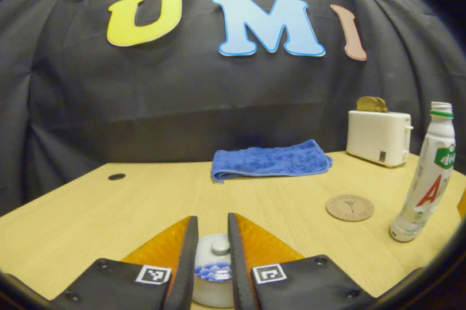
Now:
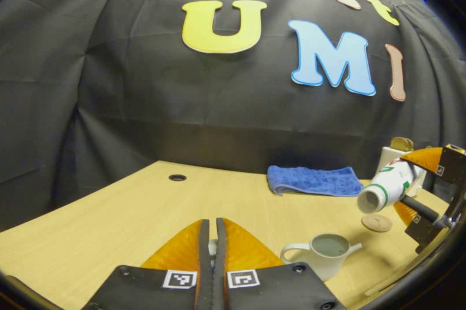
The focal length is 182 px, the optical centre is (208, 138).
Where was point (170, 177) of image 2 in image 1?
[109, 177]
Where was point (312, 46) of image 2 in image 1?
[240, 16]
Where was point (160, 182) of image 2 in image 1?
[98, 184]
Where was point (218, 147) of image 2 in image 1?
[157, 140]
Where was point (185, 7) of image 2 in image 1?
[111, 7]
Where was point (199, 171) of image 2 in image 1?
[142, 168]
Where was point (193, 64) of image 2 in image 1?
[120, 59]
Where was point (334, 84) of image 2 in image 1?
[271, 49]
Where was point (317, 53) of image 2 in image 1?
[246, 22]
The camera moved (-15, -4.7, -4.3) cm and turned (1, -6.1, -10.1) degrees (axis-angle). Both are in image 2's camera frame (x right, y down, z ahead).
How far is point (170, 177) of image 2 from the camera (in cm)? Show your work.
Same point in image 1: (109, 177)
Lens distortion: too large to triangulate
Depth ≈ 58.2 cm
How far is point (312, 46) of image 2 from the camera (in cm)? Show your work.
Same point in image 1: (240, 16)
Lens distortion: too large to triangulate
Depth ≈ 52.7 cm
